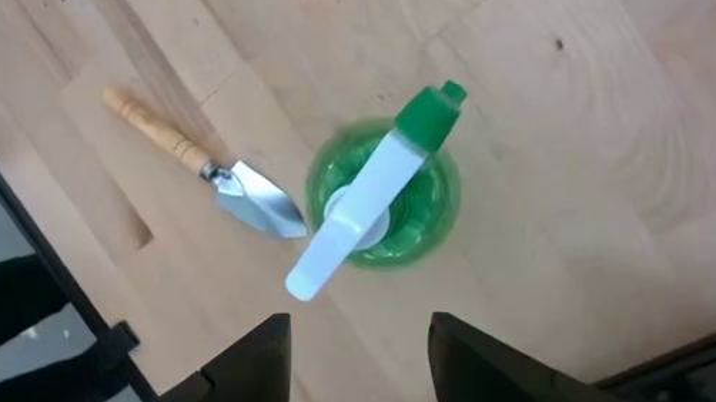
Measured along the approach axis, the fingertips are short of the wooden handle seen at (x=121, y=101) by 25 centimetres.
Relative to where the jaws point in the wrist view, the wooden handle is 4 centimetres up.
Measured sideways from the fingers, the position of the wooden handle is 15 centimetres to the left.
